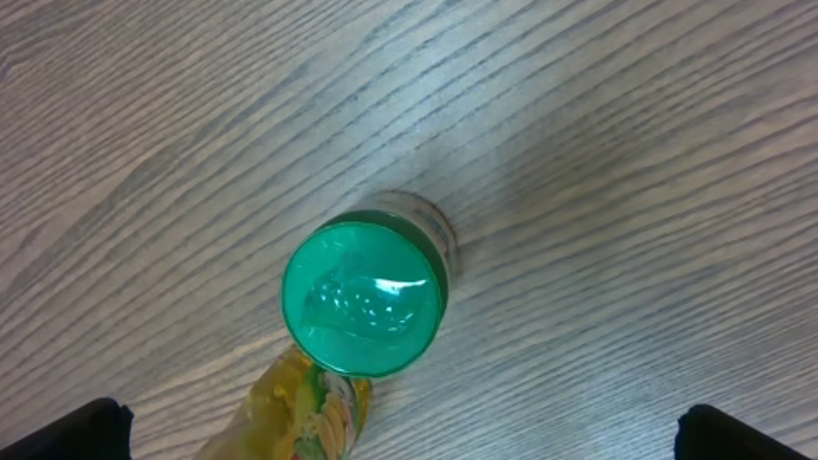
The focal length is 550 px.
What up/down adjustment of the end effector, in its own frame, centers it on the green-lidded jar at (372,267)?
Move 0.029m down.
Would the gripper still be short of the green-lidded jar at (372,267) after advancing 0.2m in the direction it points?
No
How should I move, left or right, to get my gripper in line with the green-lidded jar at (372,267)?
Easy: left.
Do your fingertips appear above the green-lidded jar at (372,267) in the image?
No.
